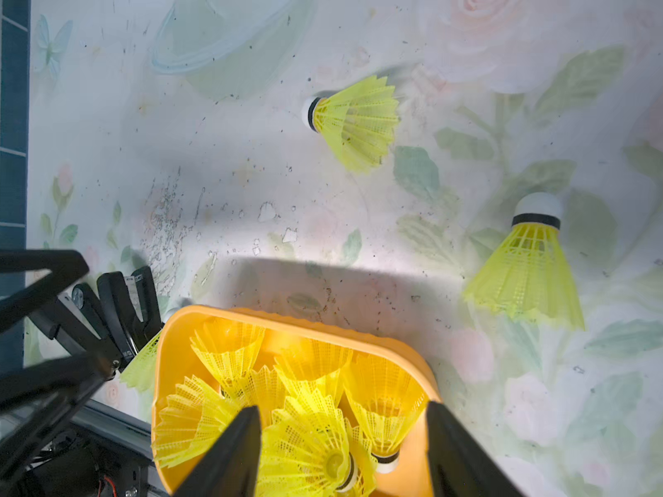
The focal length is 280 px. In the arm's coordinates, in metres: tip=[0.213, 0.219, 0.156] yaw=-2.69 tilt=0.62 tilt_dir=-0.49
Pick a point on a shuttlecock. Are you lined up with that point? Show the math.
Shuttlecock: at (313, 439)
Going straight down, the gripper lands at: (388, 349)
Gap right in the picture ≈ -0.061 m
Gap up in the picture ≈ -0.074 m
Picture right, in the arm's axes = (cos(yaw), sin(yaw)) = (cos(-2.69), sin(-2.69)) = (-0.900, -0.436)
Picture up, in the arm's axes = (-sin(yaw), cos(yaw)) = (0.436, -0.900)
Move = gap right × picture right + gap up × picture up = -0.061 × (-0.900, -0.436) + (-0.074) × (0.436, -0.900) = (0.023, 0.093) m
New position = tip + move = (0.213, 0.219) + (0.023, 0.093) = (0.236, 0.312) m
Distance to move = √(0.023² + 0.093²) = 0.096 m
Lined up (within 0.02 m)? 0.096 ≥ 0.02, so no
